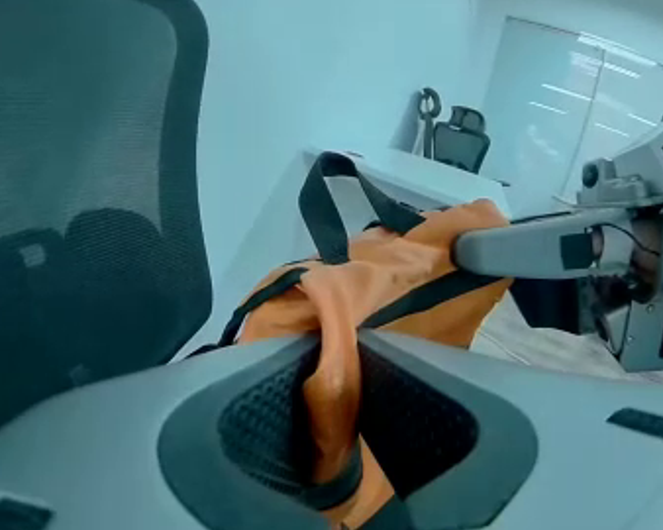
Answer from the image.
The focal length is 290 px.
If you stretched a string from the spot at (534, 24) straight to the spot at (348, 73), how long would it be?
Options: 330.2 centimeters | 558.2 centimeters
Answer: 330.2 centimeters
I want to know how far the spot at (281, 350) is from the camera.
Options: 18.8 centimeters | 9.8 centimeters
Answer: 9.8 centimeters
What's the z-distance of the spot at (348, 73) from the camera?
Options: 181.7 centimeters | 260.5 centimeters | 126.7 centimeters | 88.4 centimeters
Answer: 88.4 centimeters
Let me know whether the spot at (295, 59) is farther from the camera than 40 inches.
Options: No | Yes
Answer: No
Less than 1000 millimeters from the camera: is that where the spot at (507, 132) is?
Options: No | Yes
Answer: No
